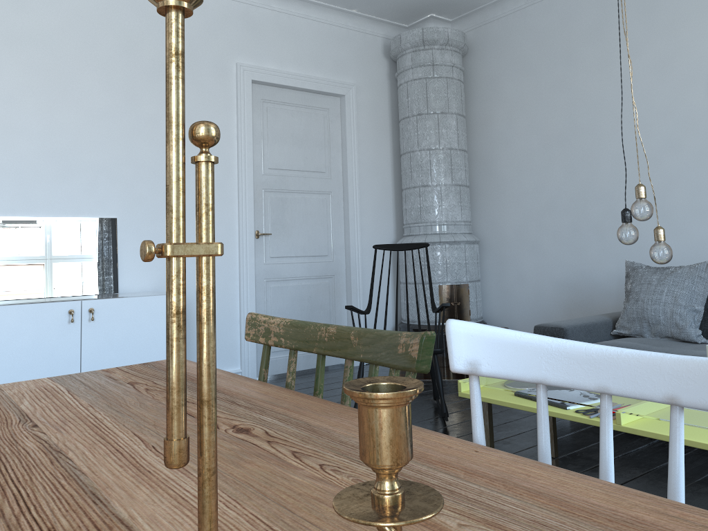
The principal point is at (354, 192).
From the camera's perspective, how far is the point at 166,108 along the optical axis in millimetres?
355

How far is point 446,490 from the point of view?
0.53m

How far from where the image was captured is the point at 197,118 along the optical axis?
4553 mm

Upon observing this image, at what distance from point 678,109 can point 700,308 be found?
4.72ft

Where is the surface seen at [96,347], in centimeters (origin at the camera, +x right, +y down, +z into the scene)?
(-145, 87, 344)

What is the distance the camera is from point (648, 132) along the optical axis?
4302 millimetres

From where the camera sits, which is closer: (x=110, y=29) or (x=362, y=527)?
(x=362, y=527)

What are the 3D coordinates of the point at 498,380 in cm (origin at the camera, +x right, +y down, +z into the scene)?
(210, 273, 885)

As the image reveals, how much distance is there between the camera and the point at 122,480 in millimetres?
593

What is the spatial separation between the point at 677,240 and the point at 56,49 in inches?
171

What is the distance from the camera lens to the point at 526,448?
2.86 meters

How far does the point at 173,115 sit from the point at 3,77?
13.4ft

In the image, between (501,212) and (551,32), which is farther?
(501,212)

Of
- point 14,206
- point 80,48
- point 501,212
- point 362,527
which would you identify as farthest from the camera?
point 501,212

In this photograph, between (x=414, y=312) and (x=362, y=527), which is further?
(x=414, y=312)

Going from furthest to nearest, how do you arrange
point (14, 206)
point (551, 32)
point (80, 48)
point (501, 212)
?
point (501, 212) > point (551, 32) > point (80, 48) > point (14, 206)

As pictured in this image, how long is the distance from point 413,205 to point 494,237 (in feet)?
2.55

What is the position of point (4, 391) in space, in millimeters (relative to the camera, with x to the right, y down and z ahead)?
(-601, 342, 1047)

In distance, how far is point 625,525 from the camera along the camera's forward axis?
45 centimetres

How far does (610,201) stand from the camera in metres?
4.51

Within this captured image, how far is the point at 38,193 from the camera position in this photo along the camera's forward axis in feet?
12.6

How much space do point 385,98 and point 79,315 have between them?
132 inches

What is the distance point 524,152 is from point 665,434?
350 cm
